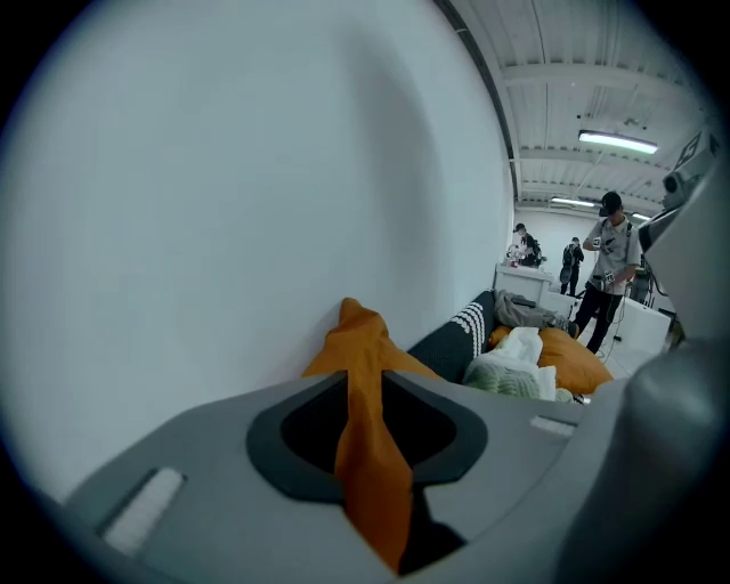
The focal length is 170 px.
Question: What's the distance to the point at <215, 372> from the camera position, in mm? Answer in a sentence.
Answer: From the viewpoint of this photo, the point at <215, 372> is 121 mm away.

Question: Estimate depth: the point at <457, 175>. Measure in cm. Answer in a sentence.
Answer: In camera coordinates, the point at <457, 175> has a depth of 41.1 cm.

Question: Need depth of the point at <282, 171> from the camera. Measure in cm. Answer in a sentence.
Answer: In this image, the depth of the point at <282, 171> is roughly 13.3 cm.

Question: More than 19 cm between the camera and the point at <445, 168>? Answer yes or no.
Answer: Yes

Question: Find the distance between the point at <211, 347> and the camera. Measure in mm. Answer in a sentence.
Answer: Measured from the camera, the point at <211, 347> is 118 mm away.

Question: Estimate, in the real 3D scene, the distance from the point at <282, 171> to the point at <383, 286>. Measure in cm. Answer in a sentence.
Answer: The 3D distance between the point at <282, 171> and the point at <383, 286> comes to 20.3 cm.

